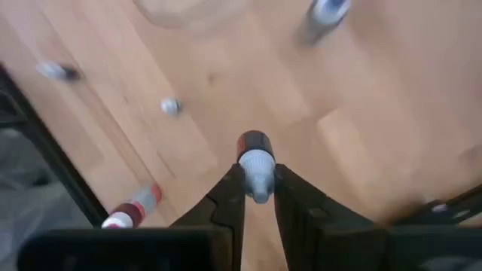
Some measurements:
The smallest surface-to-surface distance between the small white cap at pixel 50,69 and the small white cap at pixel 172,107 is 5.0 in.
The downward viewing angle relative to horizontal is 81 deg.
